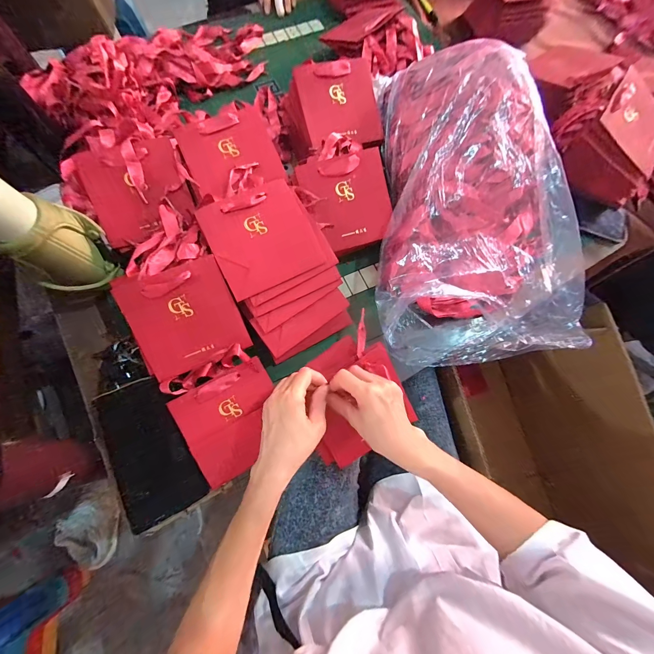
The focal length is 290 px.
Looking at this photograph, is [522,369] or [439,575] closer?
[439,575]

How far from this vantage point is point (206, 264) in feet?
1.278

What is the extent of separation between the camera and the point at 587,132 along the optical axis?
47.1 cm

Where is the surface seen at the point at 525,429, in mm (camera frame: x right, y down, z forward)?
(610, 314, 878)

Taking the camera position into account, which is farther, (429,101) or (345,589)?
(429,101)

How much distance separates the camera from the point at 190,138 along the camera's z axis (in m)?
0.438

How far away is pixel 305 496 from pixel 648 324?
94.4 centimetres

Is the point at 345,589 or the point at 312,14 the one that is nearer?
the point at 345,589

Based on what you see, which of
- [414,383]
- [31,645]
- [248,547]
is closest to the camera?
[248,547]

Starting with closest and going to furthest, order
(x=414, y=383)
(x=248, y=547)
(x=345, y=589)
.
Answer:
1. (x=248, y=547)
2. (x=345, y=589)
3. (x=414, y=383)

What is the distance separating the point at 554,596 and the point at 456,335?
0.314 m

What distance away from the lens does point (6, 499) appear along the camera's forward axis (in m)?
0.774

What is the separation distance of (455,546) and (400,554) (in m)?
0.105

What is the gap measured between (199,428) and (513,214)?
602mm

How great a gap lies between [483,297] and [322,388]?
0.269 m

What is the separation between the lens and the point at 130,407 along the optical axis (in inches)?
17.79

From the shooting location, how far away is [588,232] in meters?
0.512

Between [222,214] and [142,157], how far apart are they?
17.2 cm

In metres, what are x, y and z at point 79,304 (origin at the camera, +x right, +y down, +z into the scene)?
(-0.395, -0.037, 0.457)

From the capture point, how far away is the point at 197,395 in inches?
15.78

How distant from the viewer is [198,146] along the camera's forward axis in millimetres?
441

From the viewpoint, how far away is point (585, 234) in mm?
514

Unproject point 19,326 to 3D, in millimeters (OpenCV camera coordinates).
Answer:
(-870, -1, 810)
